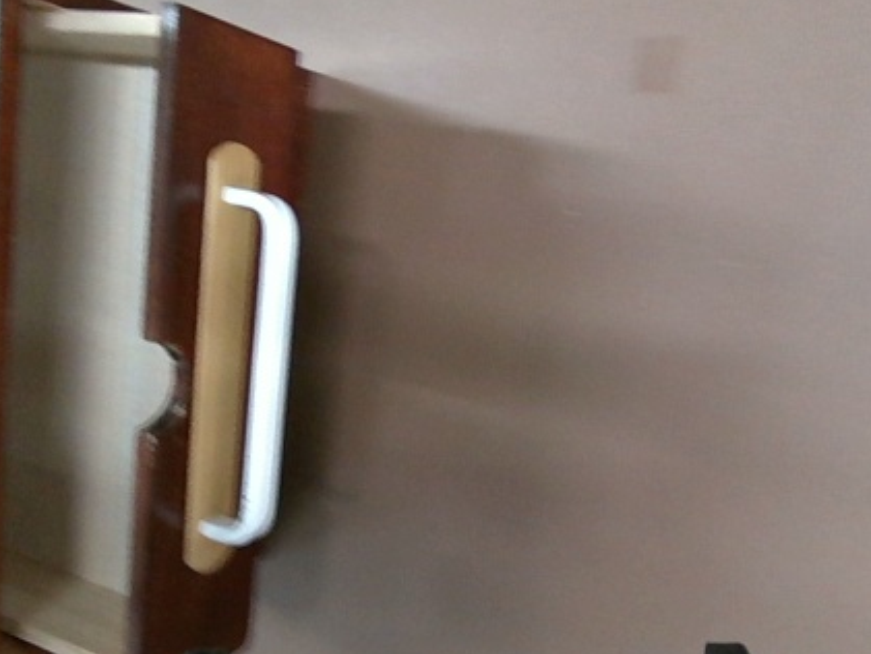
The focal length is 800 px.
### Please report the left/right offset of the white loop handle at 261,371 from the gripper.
Left 10.7cm.

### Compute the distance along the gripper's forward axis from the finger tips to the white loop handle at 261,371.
About 21.4cm.

